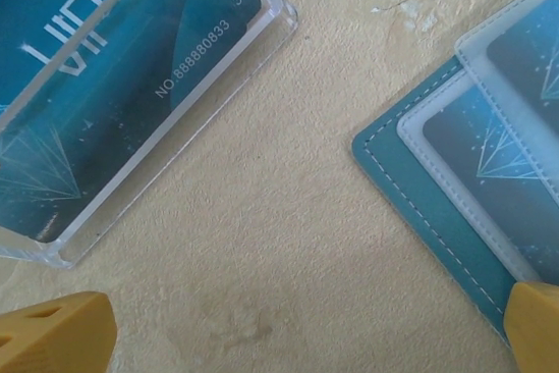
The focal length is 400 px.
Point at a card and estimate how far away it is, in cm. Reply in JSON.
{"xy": [454, 134], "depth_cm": 9.8}
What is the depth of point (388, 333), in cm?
10.2
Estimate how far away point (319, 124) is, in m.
0.11
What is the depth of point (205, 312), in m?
0.11
